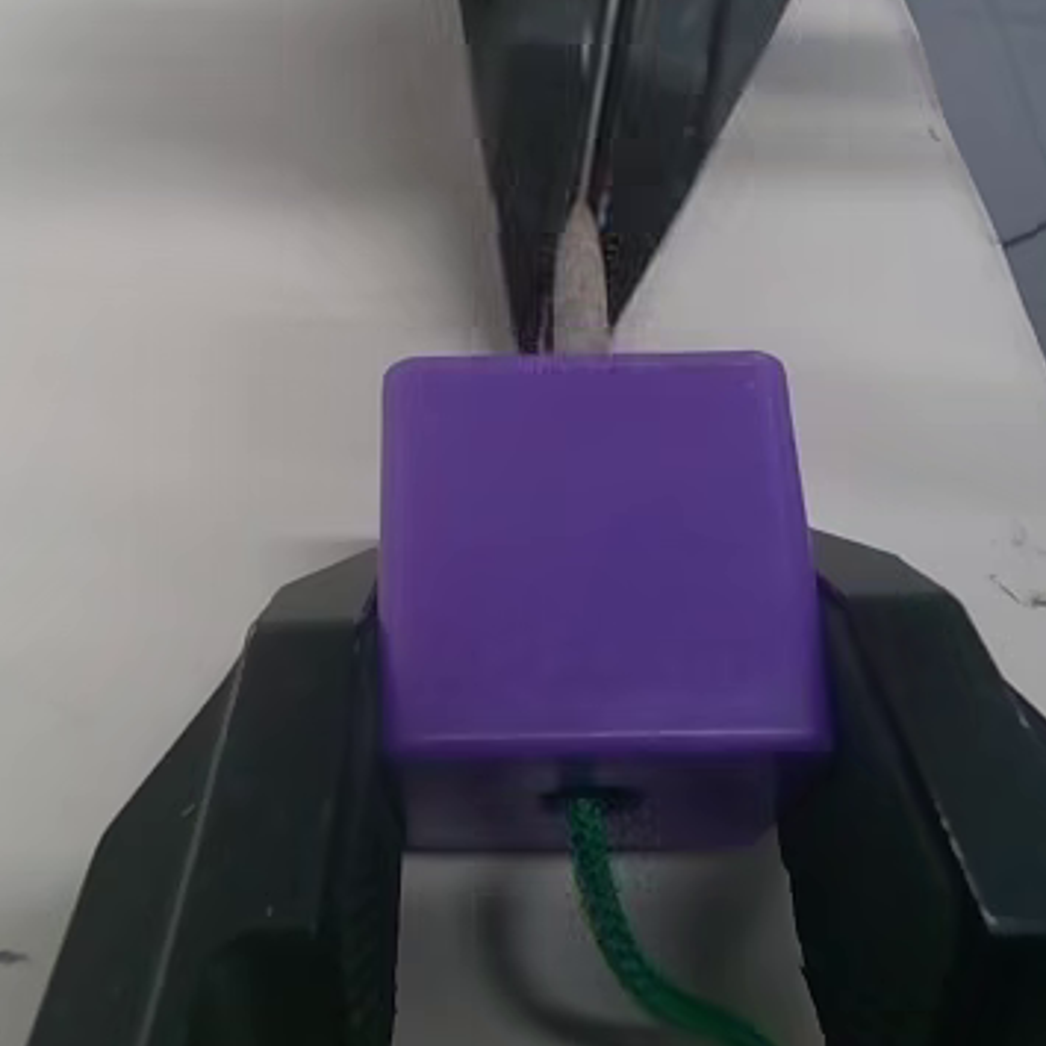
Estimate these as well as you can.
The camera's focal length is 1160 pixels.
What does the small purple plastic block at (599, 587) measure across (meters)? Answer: Around 0.029 meters
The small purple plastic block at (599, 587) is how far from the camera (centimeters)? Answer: Around 7.6 centimeters
